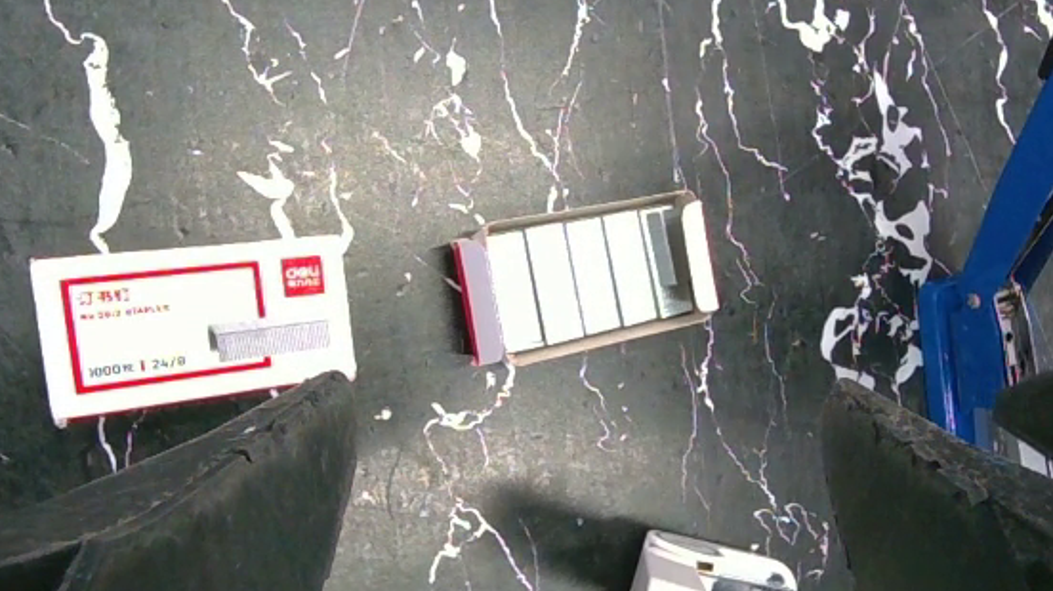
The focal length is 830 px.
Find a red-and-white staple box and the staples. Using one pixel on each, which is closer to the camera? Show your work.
Red-and-white staple box: at (193, 332), depth ≈ 19.8 cm
Staples: at (584, 275), depth ≈ 25.1 cm
Comparison: 19.8 < 25.1
Answer: red-and-white staple box
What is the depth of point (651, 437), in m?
0.268
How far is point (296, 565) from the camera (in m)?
0.120
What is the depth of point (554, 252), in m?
0.246
